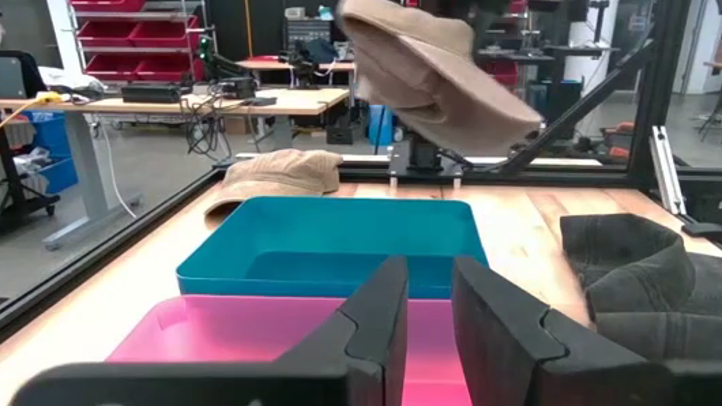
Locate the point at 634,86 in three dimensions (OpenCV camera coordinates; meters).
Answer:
(0.461, -0.197, 0.709)

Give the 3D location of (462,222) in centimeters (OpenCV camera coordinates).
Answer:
(11.7, 2.3, 50.0)

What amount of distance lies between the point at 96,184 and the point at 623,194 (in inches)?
122.53

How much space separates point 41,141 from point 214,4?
226.8 cm

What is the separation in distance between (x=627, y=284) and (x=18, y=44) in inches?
219.85

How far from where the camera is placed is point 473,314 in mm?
85

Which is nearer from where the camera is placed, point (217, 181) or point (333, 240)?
point (333, 240)

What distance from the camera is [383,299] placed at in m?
0.08

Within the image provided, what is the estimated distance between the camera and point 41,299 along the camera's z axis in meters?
0.45

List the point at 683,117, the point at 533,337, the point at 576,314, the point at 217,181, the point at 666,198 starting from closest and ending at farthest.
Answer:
1. the point at 533,337
2. the point at 576,314
3. the point at 666,198
4. the point at 217,181
5. the point at 683,117

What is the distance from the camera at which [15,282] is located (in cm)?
246.1

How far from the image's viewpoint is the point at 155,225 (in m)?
0.62

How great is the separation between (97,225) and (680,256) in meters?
3.34

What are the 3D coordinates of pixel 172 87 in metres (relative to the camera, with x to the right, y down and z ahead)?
(-0.916, -0.562, 2.206)

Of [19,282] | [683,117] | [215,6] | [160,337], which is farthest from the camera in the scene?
[215,6]

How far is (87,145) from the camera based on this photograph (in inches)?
112.06

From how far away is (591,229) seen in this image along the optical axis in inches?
18.68

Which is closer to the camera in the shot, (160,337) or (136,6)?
(160,337)

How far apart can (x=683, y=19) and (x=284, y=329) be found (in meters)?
0.73

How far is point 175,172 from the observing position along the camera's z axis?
12.120 ft

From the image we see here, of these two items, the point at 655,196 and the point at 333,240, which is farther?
the point at 655,196

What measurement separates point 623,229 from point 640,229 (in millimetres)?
22

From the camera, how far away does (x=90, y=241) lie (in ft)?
9.56
